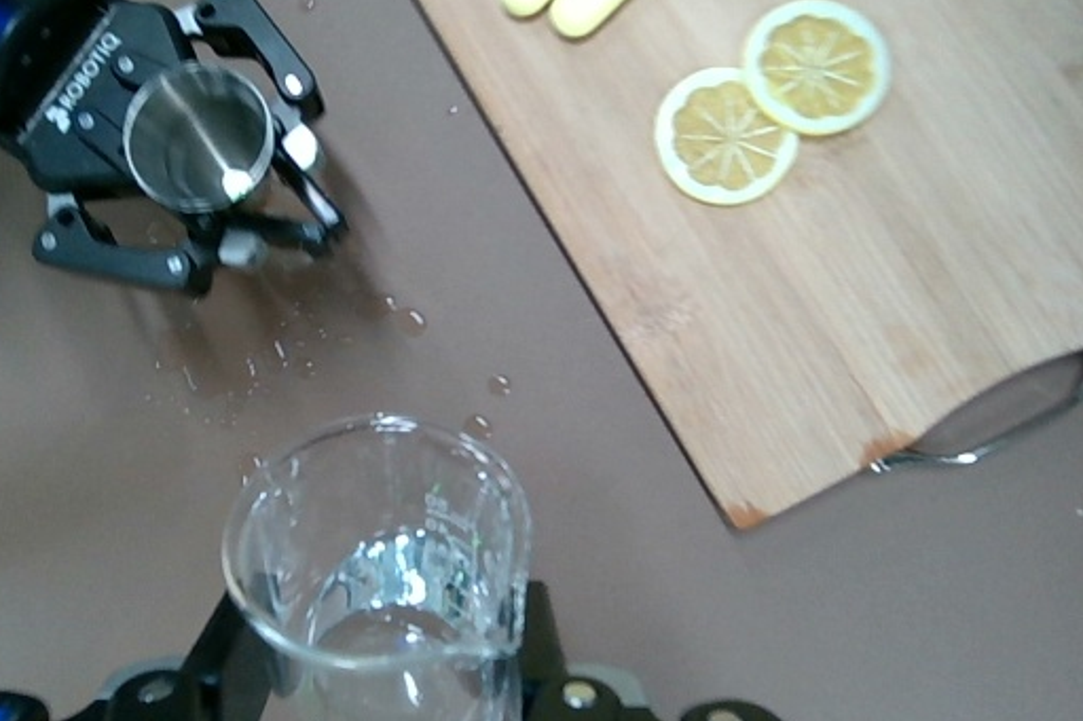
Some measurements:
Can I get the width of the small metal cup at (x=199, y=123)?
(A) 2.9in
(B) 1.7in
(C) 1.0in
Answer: (B)
